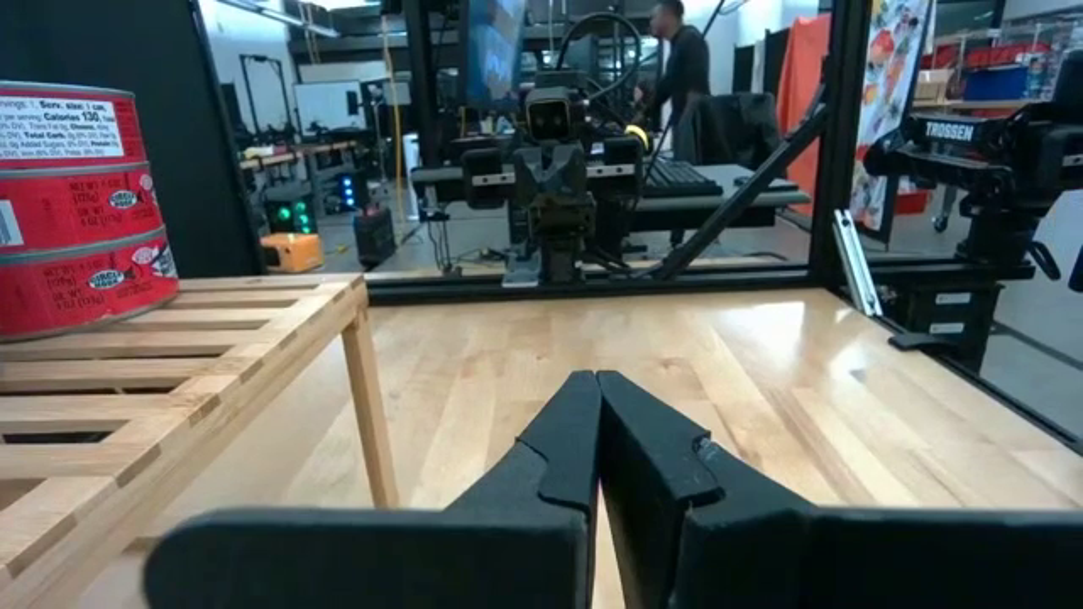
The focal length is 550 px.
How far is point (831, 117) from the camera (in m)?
0.682
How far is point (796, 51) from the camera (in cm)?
358.9
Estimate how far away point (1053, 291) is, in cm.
306.1
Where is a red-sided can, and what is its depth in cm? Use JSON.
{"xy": [70, 288], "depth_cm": 21.8}
